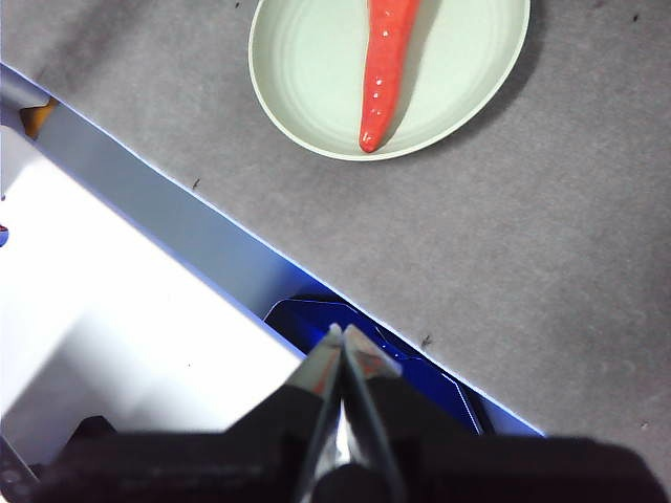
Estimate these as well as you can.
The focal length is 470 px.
i need the depth for the point at x=506, y=136
Maybe 12.5 inches.
i need the depth for the point at x=472, y=45
Maybe 13.1 inches.
i need the depth for the point at x=558, y=137
Maybe 12.0 inches.
i need the depth for the point at x=475, y=269
Maybe 12.1 inches.
i need the depth for the point at x=418, y=235
Maybe 12.7 inches.
